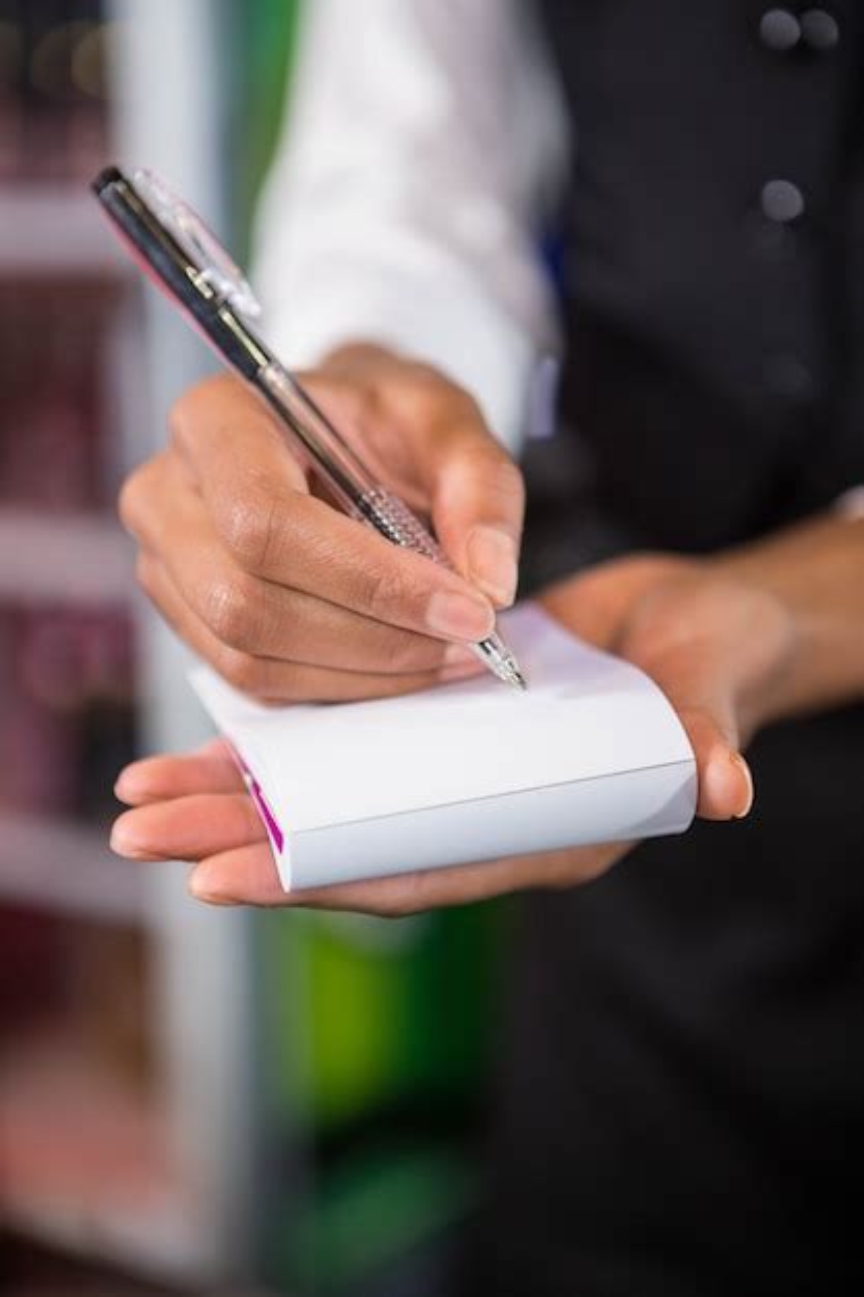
In terms of distance to the camera, which is greater: the surface at <628, 421> or the pen at pixel <257, 365>?
=> surface at <628, 421>
How far would I have to move to get from the pen at pixel <257, 365> to the notepad at pixel <463, 765> in a straight line, in cm?
=> 9.8
Give the depth of the notepad at pixel <463, 765> relative to the camera. Give it in cm.
=> 47.3
If I drew a straight line from the surface at <628, 421> to the surface at <405, 670>, how long would it be, in cm?
=> 20.7
What's the camera's distance to the surface at <622, 693>, in cm?
=> 49.2
Which is nearer to the camera, would you say: the surface at <405, 670> or the surface at <693, 405>?
=> surface at <405, 670>
dist the surface at <622, 693> to the surface at <693, 405>, in cm?
=> 19.6
